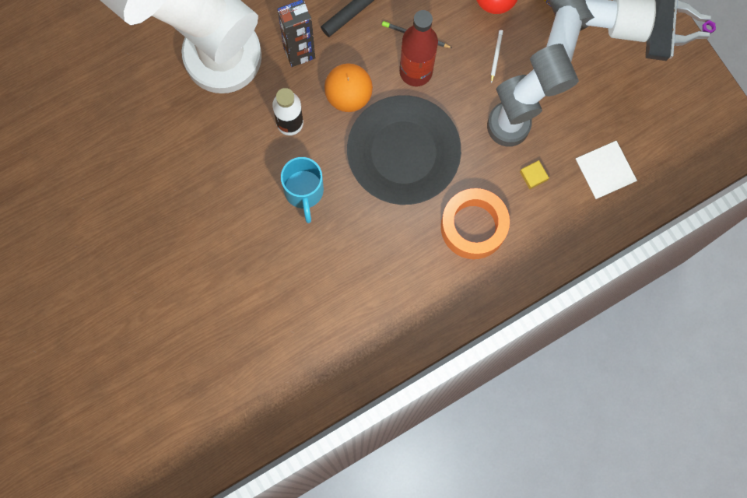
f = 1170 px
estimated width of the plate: 20 centimetres.
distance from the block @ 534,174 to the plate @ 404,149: 23 centimetres.
